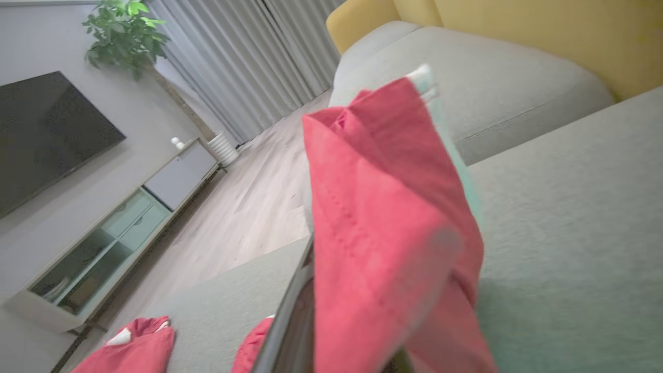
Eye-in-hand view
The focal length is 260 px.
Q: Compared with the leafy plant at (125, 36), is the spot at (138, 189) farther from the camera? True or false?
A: false
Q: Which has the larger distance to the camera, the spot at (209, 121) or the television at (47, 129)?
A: spot at (209, 121)
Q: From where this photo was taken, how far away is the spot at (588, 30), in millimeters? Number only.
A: 369
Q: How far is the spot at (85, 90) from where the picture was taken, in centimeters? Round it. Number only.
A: 221
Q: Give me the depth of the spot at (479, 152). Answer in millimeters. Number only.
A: 392
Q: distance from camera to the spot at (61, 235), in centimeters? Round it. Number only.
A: 174
